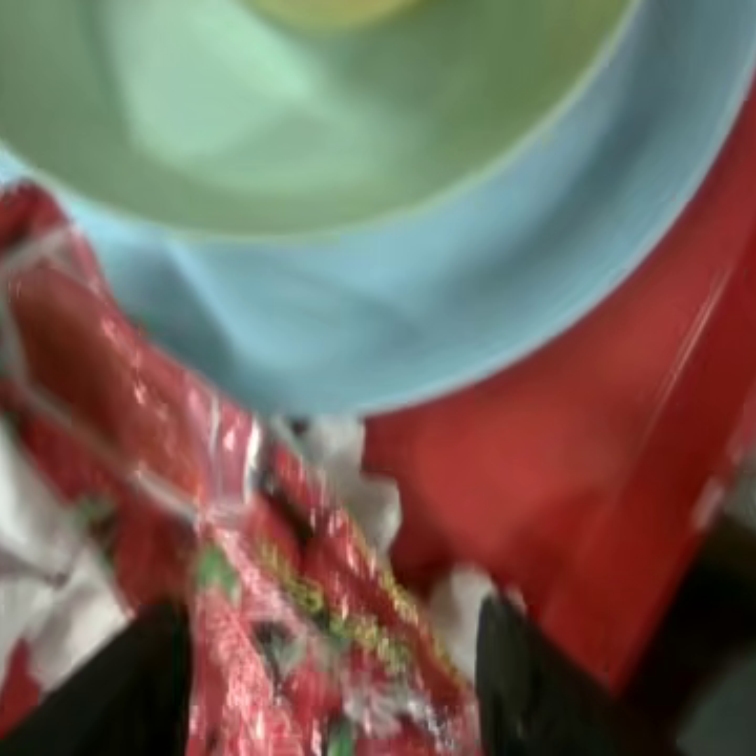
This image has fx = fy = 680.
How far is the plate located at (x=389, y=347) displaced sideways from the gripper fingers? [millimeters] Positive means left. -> -11
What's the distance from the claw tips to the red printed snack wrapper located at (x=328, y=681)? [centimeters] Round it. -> 3
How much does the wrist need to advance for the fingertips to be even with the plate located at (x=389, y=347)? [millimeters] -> 61
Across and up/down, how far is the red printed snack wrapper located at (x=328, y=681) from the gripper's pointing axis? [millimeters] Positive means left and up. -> [1, -30]
